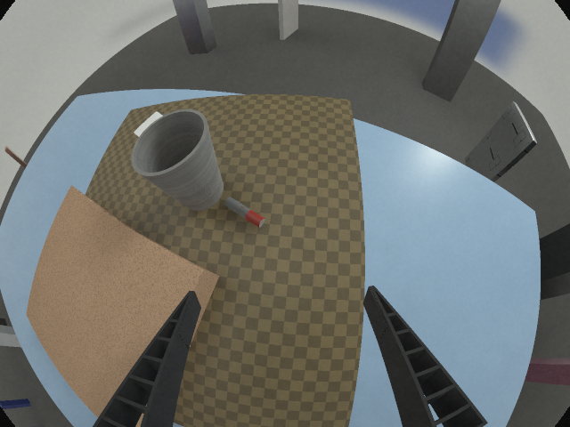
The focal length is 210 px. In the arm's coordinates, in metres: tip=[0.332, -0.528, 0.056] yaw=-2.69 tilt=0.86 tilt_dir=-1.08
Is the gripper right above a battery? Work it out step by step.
Battery: pixel (244, 212)
Spot straight below the gripper: (285, 301)
Offset right in the image ~ -0.036 m
Offset up in the image ~ 0.083 m
Image right, in the arm's axes = (cos(yaw), sin(yaw)) = (cos(-2.69), sin(-2.69)) = (-0.900, -0.436)
Image up, in the arm's axes = (-sin(yaw), cos(yaw)) = (0.436, -0.900)
Move = offset right * image right + offset up * image up = -0.036 * (-0.900, -0.436) + 0.083 * (0.436, -0.900) = (0.069, -0.059) m
Goal = tip + move = (0.332, -0.528) + (0.069, -0.059) = (0.401, -0.587) m
Distance to move = sqrt(0.069**2 + (-0.059)**2) = 0.091 m
Lined up (within 0.02 m)? 0.091 >= 0.02, so no
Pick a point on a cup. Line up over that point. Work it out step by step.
Cup: pixel (170, 149)
Spot straight below the gripper: (285, 301)
Offset right in the image ~ -0.109 m
Offset up in the image ~ 0.136 m
Image right, in the arm's axes = (cos(yaw), sin(yaw)) = (cos(-2.69), sin(-2.69)) = (-0.900, -0.436)
Image up, in the arm's axes = (-sin(yaw), cos(yaw)) = (0.436, -0.900)
Move = offset right * image right + offset up * image up = -0.109 * (-0.900, -0.436) + 0.136 * (0.436, -0.900) = (0.157, -0.075) m
Goal = tip + move = (0.332, -0.528) + (0.157, -0.075) = (0.489, -0.603) m
Distance to move = sqrt(0.157**2 + (-0.075)**2) = 0.174 m
Lined up before the move (within 0.02 m)? 0.174 >= 0.02, so no
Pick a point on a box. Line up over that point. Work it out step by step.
Box: pixel (104, 296)
Spot straight below the gripper: (285, 301)
Offset right in the image ~ -0.168 m
Offset up in the image ~ -0.011 m, after correcting for the viewing angle (in raw pixels, the point is above the landing spot)
Image right, in the arm's axes = (cos(yaw), sin(yaw)) = (cos(-2.69), sin(-2.69)) = (-0.900, -0.436)
Image up, in the arm's axes = (-sin(yaw), cos(yaw)) = (0.436, -0.900)
Move = offset right * image right + offset up * image up = -0.168 * (-0.900, -0.436) + (-0.011) * (0.436, -0.900) = (0.146, 0.083) m
Goal = tip + move = (0.332, -0.528) + (0.146, 0.083) = (0.478, -0.445) m
Distance to move = sqrt(0.146**2 + 0.083**2) = 0.168 m
Lined up before the move (within 0.02 m)? 0.168 >= 0.02, so no
